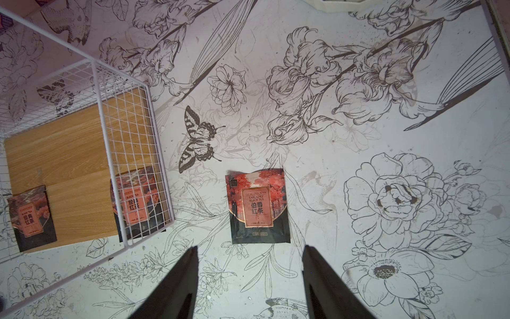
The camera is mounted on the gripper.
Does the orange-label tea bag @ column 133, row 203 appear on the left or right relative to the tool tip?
Left
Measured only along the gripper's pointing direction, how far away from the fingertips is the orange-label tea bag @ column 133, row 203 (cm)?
14 centimetres
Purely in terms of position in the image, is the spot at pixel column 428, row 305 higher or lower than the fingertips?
Lower
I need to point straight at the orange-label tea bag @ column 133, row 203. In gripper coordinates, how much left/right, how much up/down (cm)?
17 centimetres to the left, 8 centimetres down
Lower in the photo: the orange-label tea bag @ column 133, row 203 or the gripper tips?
The gripper tips
